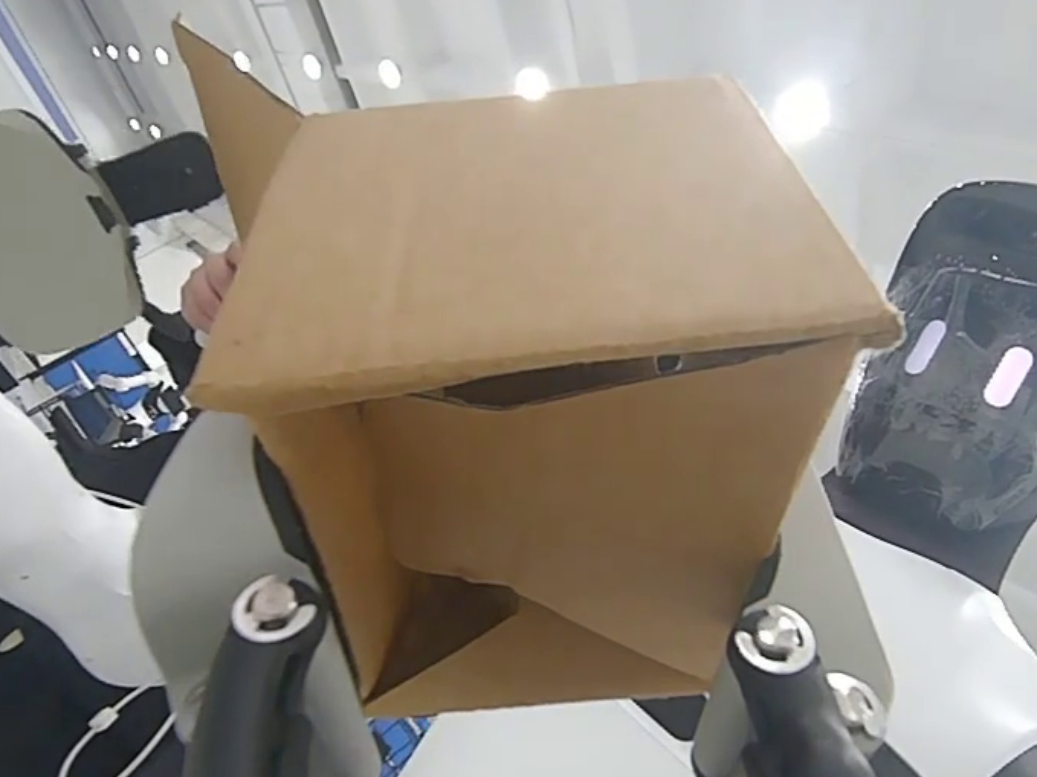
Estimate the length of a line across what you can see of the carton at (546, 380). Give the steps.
Actual size ~ 10.4 cm
Opposite edges: (534, 101), (560, 700)
Size in pixels = sqrt((560 - 534)**2 + (700 - 101)**2) = 600 px
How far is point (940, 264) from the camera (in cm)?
45.8
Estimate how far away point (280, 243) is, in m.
0.095
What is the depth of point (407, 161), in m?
0.109
